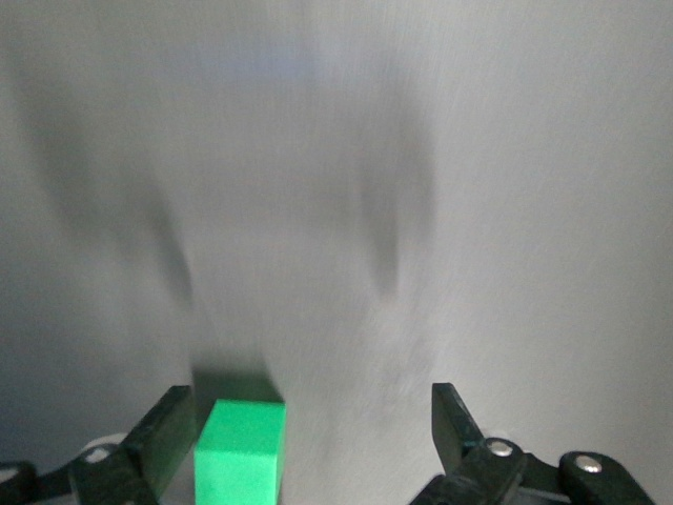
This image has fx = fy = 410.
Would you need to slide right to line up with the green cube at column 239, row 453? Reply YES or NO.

NO

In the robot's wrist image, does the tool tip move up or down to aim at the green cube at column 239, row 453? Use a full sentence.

For pointing at the green cube at column 239, row 453, the required shift in the wrist image is down.

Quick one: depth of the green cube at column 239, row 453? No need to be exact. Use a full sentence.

The depth of the green cube at column 239, row 453 is 17 cm.

